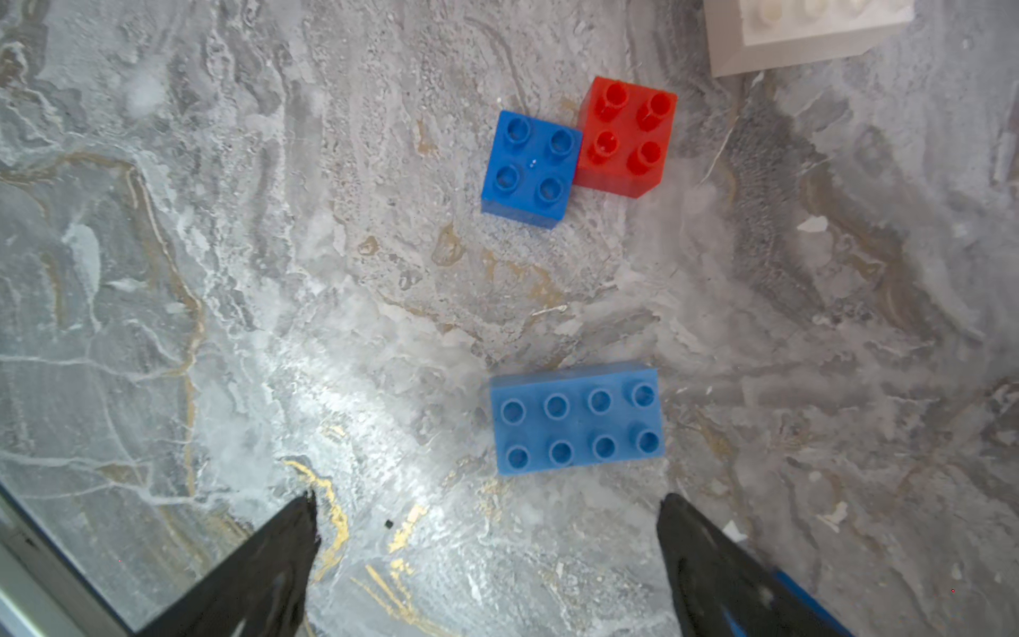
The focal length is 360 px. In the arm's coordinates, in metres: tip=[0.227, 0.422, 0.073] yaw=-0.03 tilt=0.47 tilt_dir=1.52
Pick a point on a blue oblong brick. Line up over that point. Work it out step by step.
Blue oblong brick: pixel (576, 419)
Going straight down, the gripper lands at: (490, 442)
Offset right in the image ≈ 0.032 m
Offset up in the image ≈ 0.015 m
Image right, in the arm's axes = (cos(yaw), sin(yaw)) = (cos(-0.03), sin(-0.03)) = (1.000, -0.030)
Image up, in the arm's axes = (-sin(yaw), cos(yaw)) = (0.030, 1.000)
Move = offset right × image right + offset up × image up = 0.032 × (1.000, -0.030) + 0.015 × (0.030, 1.000) = (0.032, 0.014) m
Goal = tip + move = (0.227, 0.422) + (0.032, 0.014) = (0.259, 0.436) m
Length of the move = √(0.032² + 0.014²) = 0.035 m
Lined up to begin with (within 0.02 m)? 0.035 ≥ 0.02, so no
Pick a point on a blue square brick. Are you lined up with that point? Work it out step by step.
Blue square brick: pixel (530, 168)
Going straight down, the gripper lands at: (490, 442)
Offset right in the image ≈ 0.014 m
Offset up in the image ≈ 0.101 m
Image right, in the arm's axes = (cos(yaw), sin(yaw)) = (cos(-0.03), sin(-0.03)) = (1.000, -0.030)
Image up, in the arm's axes = (-sin(yaw), cos(yaw)) = (0.030, 1.000)
Move = offset right × image right + offset up × image up = 0.014 × (1.000, -0.030) + 0.101 × (0.030, 1.000) = (0.017, 0.101) m
Goal = tip + move = (0.227, 0.422) + (0.017, 0.101) = (0.244, 0.523) m
Length of the move = √(0.017² + 0.101²) = 0.102 m
Lined up (within 0.02 m)? 0.102 ≥ 0.02, so no
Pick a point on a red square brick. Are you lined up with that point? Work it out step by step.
Red square brick: pixel (626, 138)
Going straight down, the gripper lands at: (490, 442)
Offset right in the image ≈ 0.051 m
Offset up in the image ≈ 0.113 m
Image right, in the arm's axes = (cos(yaw), sin(yaw)) = (cos(-0.03), sin(-0.03)) = (1.000, -0.030)
Image up, in the arm's axes = (-sin(yaw), cos(yaw)) = (0.030, 1.000)
Move = offset right × image right + offset up × image up = 0.051 × (1.000, -0.030) + 0.113 × (0.030, 1.000) = (0.054, 0.111) m
Goal = tip + move = (0.227, 0.422) + (0.054, 0.111) = (0.281, 0.533) m
Length of the move = √(0.054² + 0.111²) = 0.123 m
Lined up (within 0.02 m)? 0.123 ≥ 0.02, so no
